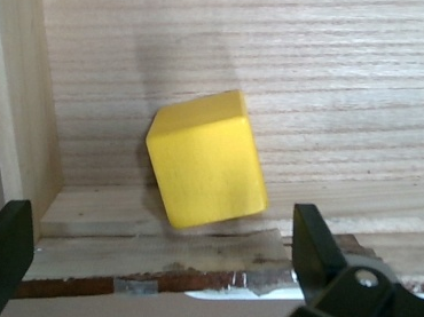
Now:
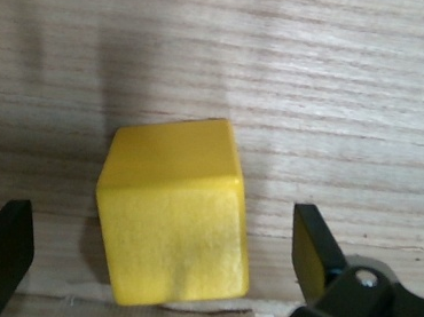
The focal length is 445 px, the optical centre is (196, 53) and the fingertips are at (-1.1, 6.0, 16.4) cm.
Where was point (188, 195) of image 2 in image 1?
[211, 135]
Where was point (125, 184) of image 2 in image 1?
[165, 131]
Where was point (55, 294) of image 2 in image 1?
[128, 233]
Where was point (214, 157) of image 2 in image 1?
[228, 109]
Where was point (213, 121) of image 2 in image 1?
[228, 93]
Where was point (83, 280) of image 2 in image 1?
[147, 220]
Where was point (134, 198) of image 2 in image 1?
[173, 142]
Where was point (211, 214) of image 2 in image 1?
[230, 148]
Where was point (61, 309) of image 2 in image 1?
[134, 241]
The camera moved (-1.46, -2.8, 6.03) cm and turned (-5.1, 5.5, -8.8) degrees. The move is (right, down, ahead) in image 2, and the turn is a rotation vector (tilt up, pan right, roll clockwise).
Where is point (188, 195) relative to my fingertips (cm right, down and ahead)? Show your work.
Same point in image 1: (211, 135)
Lens distortion: small
Without the rotation = (211, 135) rotated by (5.1, -5.5, 8.8) degrees = (159, 93)
Parallax in y = 93 - 195 = -102 px
Pixels from centre = 93 - 53 = 40 px
Depth = (focal length * move down - pixels from centre * move ahead) / parallax = (445 * (-2.8) - 40 * 6.03) / (-102) = (-1246 - 241.2) / (-102) = -1487.2 / (-102) = 14.6 cm
Right of the camera = (x - centre x) * depth / focal length = (188 - 196) * 14.6 / 445 = -0.3 cm
Down from the camera = (y - centre y) * depth / focal length = (195 - 53) * 14.6 / 445 = 4.7 cm
From the fingertips = (right, down, depth) - fingertips = (-0.3, 4.7, 14.6) - (-1.1, 6.0, 16.4) = (0.8, -1.3, -1.8) cm
Between the fingers? maybe
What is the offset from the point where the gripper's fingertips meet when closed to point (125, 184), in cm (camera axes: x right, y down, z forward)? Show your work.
Same point in image 1: (165, 131)
Lens distortion: small
Without the rotation = (165, 131) rotated by (5.1, -5.5, 8.8) degrees = (114, 83)
Parallax in y = 83 - 184 = -101 px
Pixels from centre = 83 - 53 = 30 px
Depth = (focal length * move down - pixels from centre * move ahead) / parallax = (445 * (-2.8) - 30 * 6.03) / (-101) = (-1246 - 180.9) / (-101) = -1426.9 / (-101) = 14.1 cm
Right of the camera = (x - centre x) * depth / focal length = (125 - 196) * 14.1 / 445 = -2.2 cm
Down from the camera = (y - centre y) * depth / focal length = (184 - 53) * 14.1 / 445 = 4.2 cm
From the fingertips = (right, down, depth) - fingertips = (-2.2, 4.2, 14.1) - (-1.1, 6.0, 16.4) = (-1.1, -1.8, -2.3) cm
Between the fingers? no
